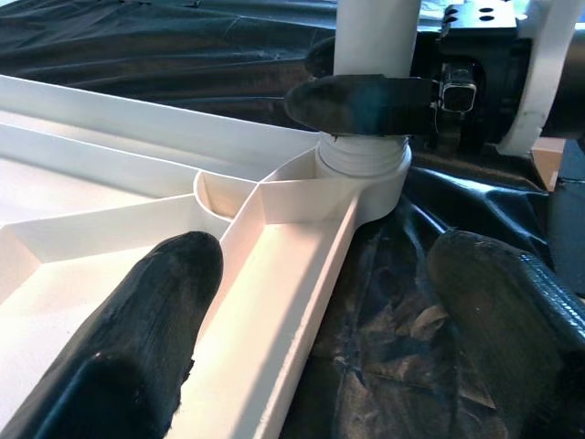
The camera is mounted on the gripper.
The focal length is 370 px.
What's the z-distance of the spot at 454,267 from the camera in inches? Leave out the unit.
3.5
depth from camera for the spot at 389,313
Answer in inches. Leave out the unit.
6.4
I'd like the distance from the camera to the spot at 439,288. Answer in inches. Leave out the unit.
3.8
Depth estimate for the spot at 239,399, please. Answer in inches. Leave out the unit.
5.3
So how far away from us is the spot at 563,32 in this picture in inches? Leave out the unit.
4.5
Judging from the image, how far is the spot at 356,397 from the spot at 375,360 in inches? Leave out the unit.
0.6
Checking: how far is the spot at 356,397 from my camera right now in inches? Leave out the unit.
5.5
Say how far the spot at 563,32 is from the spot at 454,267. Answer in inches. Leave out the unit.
3.4
